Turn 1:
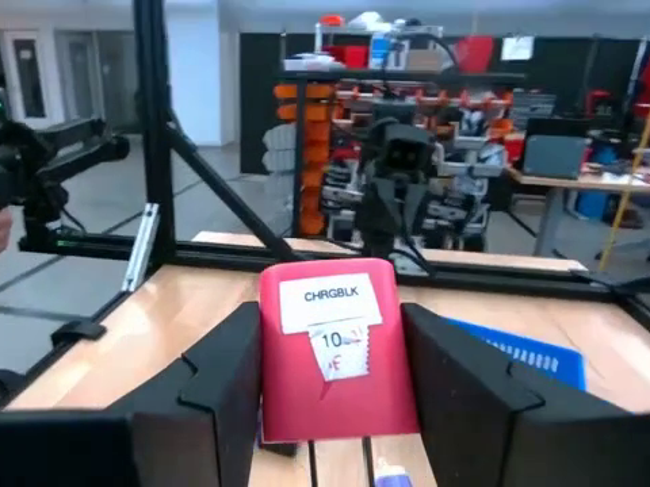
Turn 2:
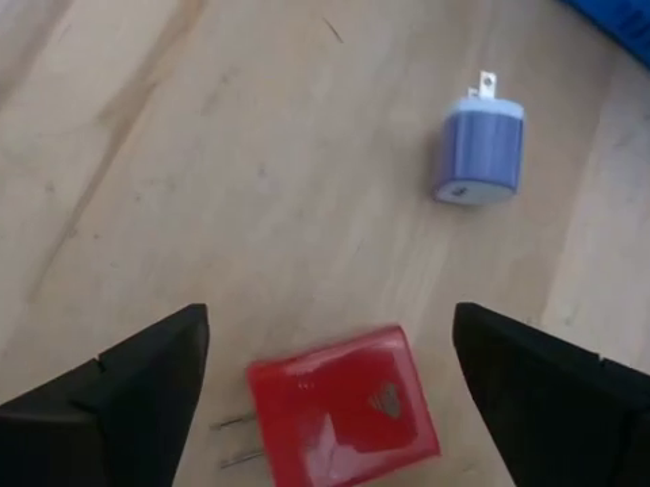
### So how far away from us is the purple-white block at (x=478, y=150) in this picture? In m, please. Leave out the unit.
0.17

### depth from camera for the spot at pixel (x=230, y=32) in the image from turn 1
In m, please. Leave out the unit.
4.39

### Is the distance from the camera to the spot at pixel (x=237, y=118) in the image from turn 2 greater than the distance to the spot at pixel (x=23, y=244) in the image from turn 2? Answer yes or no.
yes

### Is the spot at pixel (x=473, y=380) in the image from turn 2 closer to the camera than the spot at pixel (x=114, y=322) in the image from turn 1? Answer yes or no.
yes

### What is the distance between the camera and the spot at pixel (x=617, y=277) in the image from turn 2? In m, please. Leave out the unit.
0.20

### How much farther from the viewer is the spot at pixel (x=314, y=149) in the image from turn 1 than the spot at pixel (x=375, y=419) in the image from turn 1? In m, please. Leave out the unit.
2.49

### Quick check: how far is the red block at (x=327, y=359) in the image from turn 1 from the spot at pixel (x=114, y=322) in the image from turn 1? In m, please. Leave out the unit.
0.54

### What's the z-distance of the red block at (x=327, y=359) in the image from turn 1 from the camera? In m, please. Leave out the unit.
0.09

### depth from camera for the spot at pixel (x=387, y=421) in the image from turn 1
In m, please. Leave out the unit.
0.08

